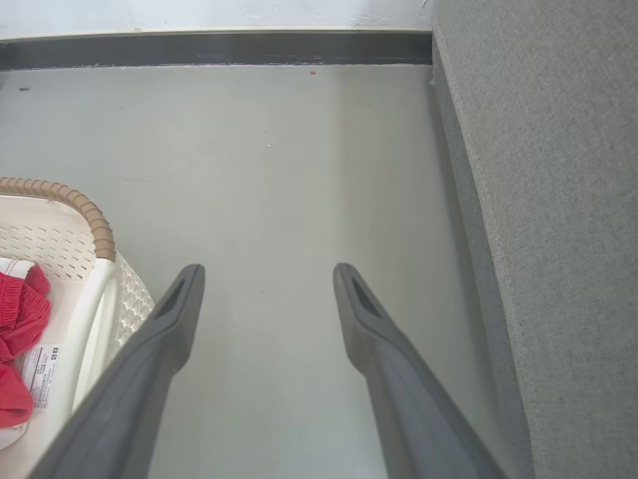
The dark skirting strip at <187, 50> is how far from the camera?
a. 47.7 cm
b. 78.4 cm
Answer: a
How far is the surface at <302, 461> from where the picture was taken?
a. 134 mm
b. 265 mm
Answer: b
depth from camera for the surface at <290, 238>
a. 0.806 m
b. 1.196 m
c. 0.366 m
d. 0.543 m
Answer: c
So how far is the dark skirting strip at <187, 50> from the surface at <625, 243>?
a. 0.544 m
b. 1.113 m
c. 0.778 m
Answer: a
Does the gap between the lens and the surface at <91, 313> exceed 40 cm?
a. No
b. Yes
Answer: a
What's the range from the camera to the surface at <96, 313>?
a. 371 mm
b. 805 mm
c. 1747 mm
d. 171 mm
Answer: d
